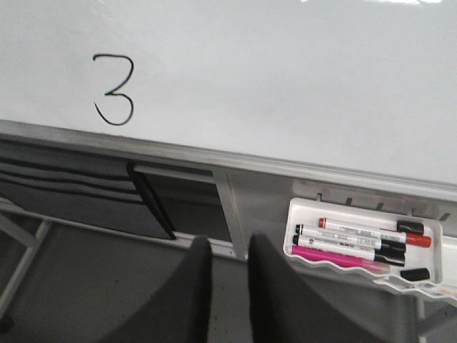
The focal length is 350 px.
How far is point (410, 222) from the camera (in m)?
0.48
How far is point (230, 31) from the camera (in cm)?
33.5
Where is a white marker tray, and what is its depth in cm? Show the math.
Location: (305, 211)
Edge pixels: (368, 277), (382, 212)
Apparent span = sqrt((382 - 368)**2 + (277 - 212)**2) = 66 px
Physical span ~ 9.1 cm
Depth = focal length * physical span / apparent span = 350 * 9.1 / 66 = 48.3 cm
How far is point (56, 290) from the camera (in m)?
1.21
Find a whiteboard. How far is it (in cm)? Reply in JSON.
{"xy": [330, 82], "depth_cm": 33.1}
